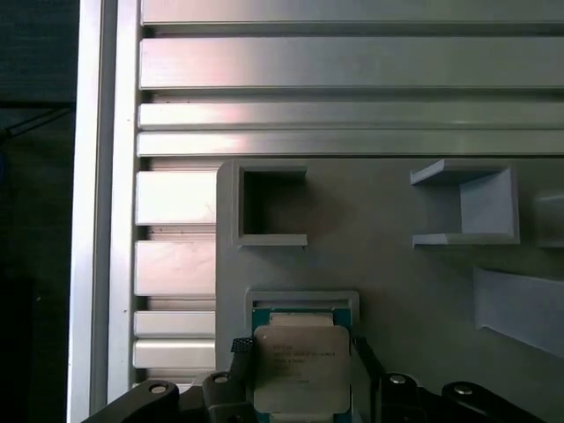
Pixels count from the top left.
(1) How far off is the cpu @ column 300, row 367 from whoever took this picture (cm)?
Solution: Somewhere near 15.2 centimetres.
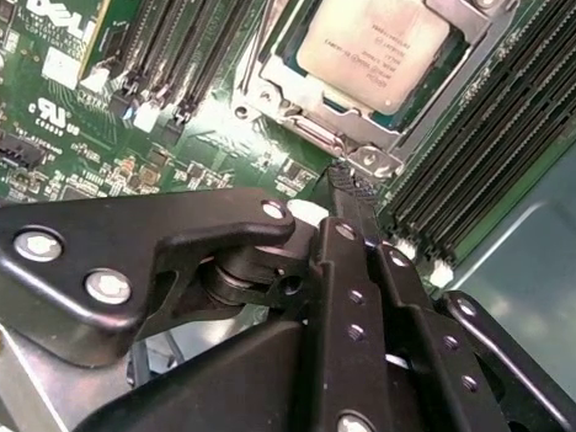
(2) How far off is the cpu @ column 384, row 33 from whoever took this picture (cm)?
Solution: Somewhere near 16.9 centimetres.
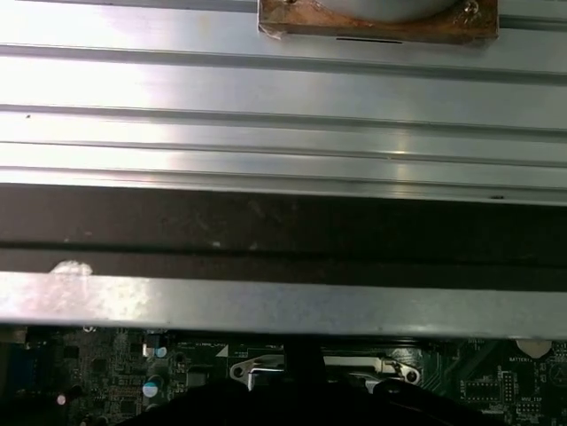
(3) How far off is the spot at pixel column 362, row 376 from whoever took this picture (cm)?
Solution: Somewhere near 18.6 centimetres.
